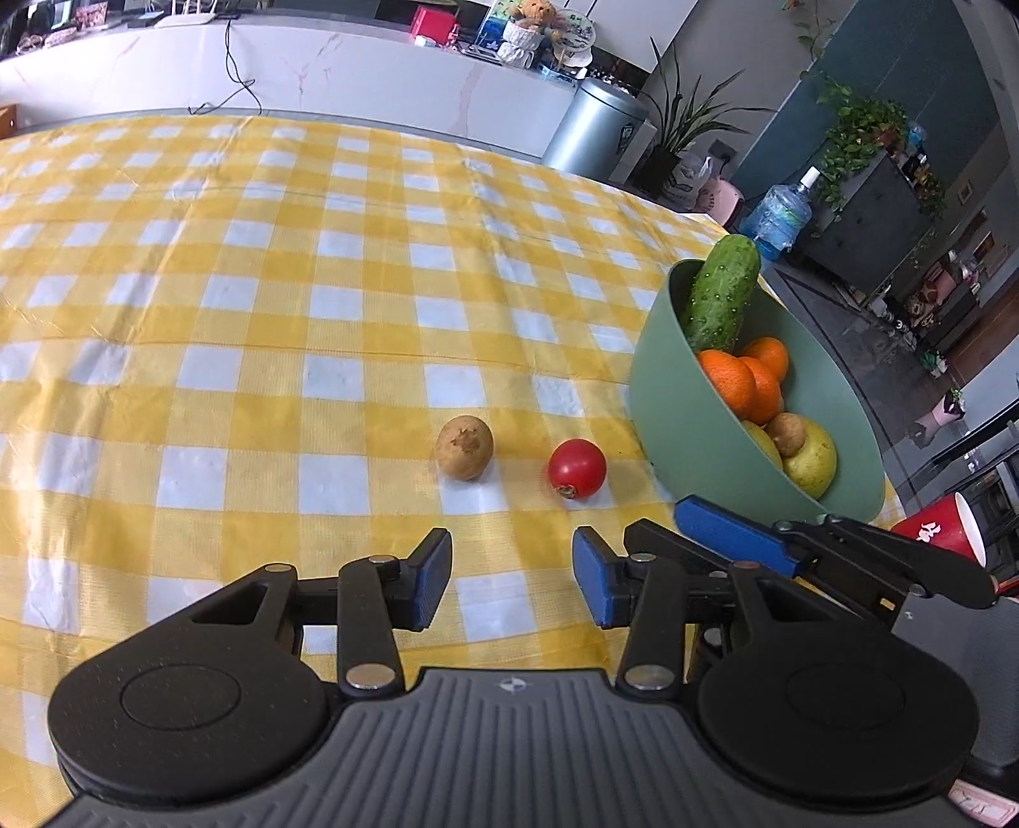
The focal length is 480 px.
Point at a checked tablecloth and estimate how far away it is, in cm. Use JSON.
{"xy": [254, 286], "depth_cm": 23.0}
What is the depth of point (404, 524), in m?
0.192
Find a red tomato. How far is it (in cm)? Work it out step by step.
Position in the image: (576, 470)
Edges: (558, 494), (595, 445)
Apparent size = √((595 − 558)² + (494 − 445)²) = 61 px
Actual size ≈ 2.9 cm
Distance from the camera = focal length × actual size / apparent size = 480 × 2.9 / 61 = 22.8 cm
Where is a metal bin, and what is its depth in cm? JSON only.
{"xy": [591, 128], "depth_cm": 132.3}
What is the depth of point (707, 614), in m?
0.089
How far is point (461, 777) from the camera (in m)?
0.042
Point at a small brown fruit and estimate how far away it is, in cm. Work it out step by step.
Position in the image: (464, 447)
Edges: (449, 478), (478, 418)
Apparent size = √((478 − 449)² + (478 − 418)²) = 67 px
Actual size ≈ 2.9 cm
Distance from the camera = focal length × actual size / apparent size = 480 × 2.9 / 67 = 20.8 cm
